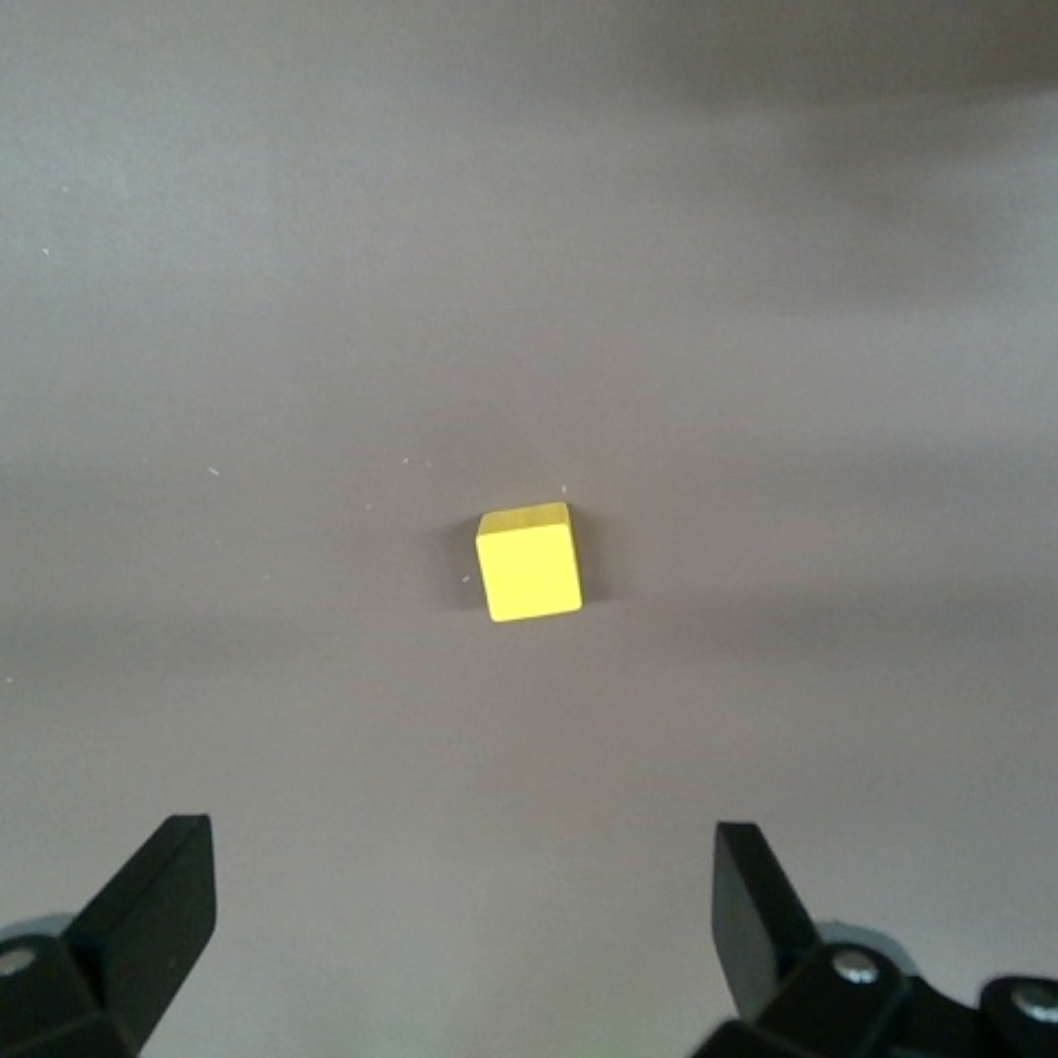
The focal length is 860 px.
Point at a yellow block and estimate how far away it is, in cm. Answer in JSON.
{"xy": [525, 541], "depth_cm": 44.2}
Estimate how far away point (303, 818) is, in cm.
55.4
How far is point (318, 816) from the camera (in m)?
0.553
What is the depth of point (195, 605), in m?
0.513
